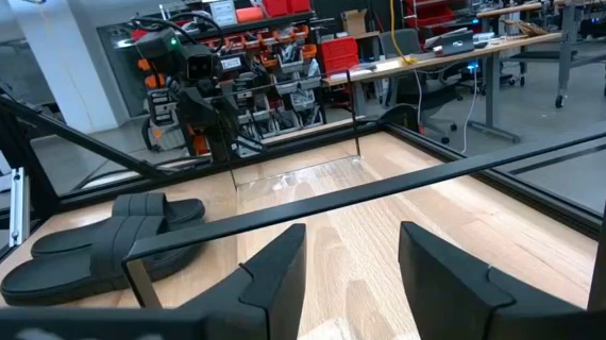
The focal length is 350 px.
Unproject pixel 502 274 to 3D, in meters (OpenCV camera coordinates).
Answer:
(0.041, 0.022, 0.068)

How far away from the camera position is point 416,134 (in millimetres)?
662

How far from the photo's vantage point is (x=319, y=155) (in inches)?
28.22

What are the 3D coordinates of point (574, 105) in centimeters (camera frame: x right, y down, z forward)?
(241.8, -57.4, 293.7)

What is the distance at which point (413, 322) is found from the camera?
0.882 feet

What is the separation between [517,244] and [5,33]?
532.5 centimetres

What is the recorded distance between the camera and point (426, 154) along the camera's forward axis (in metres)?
0.60

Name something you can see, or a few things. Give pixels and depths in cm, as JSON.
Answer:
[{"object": "black slides", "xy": [105, 245], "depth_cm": 40.2}]

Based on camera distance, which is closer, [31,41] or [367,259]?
[367,259]

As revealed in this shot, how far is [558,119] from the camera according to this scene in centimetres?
272.5

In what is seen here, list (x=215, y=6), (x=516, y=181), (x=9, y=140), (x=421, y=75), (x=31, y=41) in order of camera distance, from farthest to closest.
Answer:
(x=31, y=41), (x=421, y=75), (x=215, y=6), (x=9, y=140), (x=516, y=181)

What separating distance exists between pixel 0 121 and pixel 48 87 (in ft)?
14.84

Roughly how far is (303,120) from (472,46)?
48.39 inches

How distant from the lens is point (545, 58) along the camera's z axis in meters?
3.30

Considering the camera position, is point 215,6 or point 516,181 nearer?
point 516,181

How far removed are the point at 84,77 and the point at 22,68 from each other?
1.994 ft

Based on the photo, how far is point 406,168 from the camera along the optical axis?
561mm

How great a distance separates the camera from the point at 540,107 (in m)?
3.07
